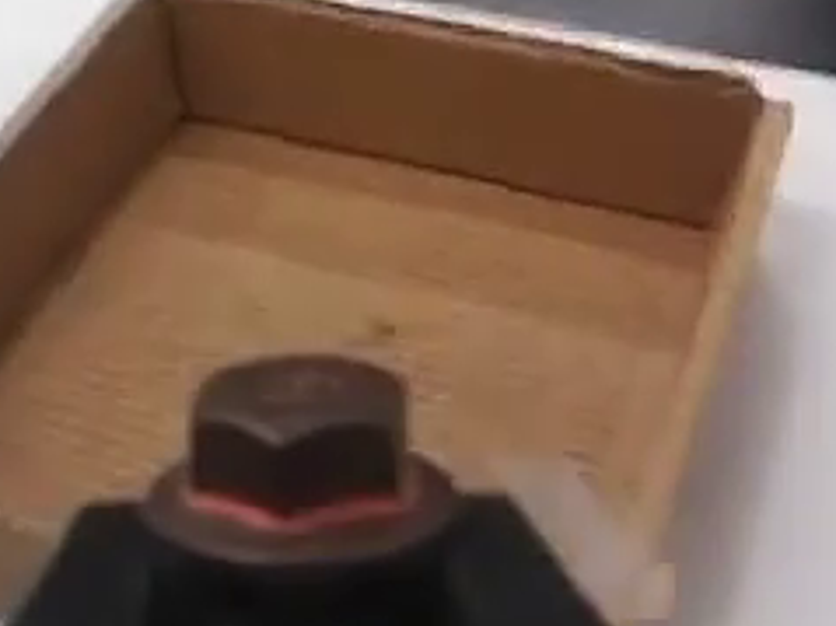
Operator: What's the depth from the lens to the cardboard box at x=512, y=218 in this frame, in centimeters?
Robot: The camera is 39.5cm from the cardboard box at x=512, y=218.
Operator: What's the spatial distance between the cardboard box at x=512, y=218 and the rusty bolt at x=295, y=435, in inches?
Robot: Roughly 11.7in.
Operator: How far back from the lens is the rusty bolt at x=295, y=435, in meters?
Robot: Around 0.102m.
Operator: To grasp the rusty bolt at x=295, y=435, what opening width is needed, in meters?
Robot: Approximately 0.013m.
